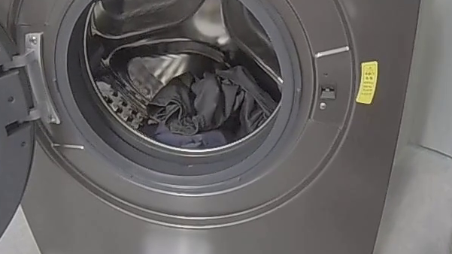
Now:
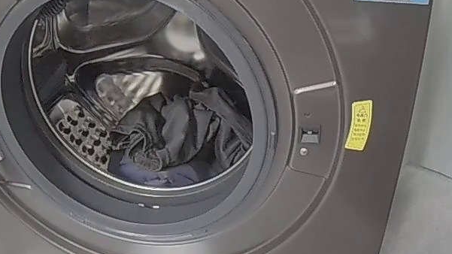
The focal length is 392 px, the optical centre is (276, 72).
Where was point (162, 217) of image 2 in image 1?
[197, 172]
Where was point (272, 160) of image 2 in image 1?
[297, 113]
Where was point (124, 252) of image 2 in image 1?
[161, 206]
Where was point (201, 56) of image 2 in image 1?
[226, 40]
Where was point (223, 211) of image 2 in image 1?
[252, 163]
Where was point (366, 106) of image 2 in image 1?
[373, 66]
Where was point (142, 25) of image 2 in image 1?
[173, 13]
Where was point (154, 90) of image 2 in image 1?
[180, 71]
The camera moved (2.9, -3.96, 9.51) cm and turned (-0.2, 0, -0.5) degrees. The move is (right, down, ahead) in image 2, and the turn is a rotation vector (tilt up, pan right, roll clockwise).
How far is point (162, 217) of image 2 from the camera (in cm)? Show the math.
Match in image 1: (197, 172)
Lens distortion: too large to triangulate
Depth by eye: about 45.9 cm
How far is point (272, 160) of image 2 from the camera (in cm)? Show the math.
Match in image 1: (297, 113)
Lens distortion: small
With the camera's turn undone = (297, 113) rotated by (0.2, 0, 0.5) degrees = (297, 112)
Disparity in y = 112 - 160 = -48 px
Pixels from centre = 112 - 72 = 40 px
Depth = (focal length * move down - pixels from centre * move ahead) / disparity = (392 * (-3.96) - 40 * 9.51) / (-48) = (-1552.32 - 380.4) / (-48) = -1932.72 / (-48) = 40.3 cm
